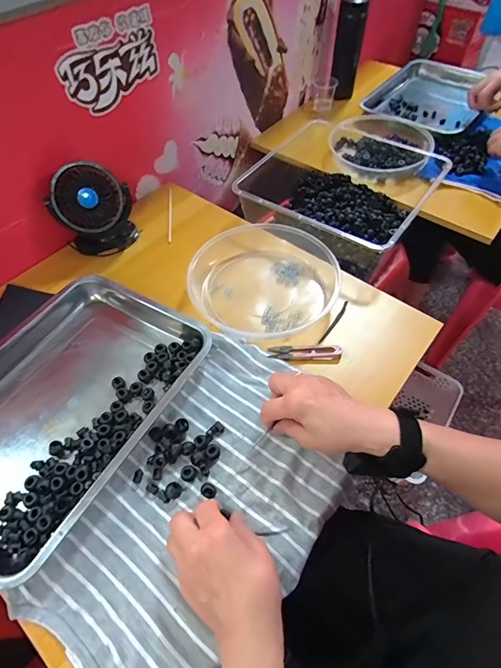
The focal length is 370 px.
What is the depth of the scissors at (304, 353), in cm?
50.7
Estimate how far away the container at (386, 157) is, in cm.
84.0
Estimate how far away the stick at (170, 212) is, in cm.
69.8
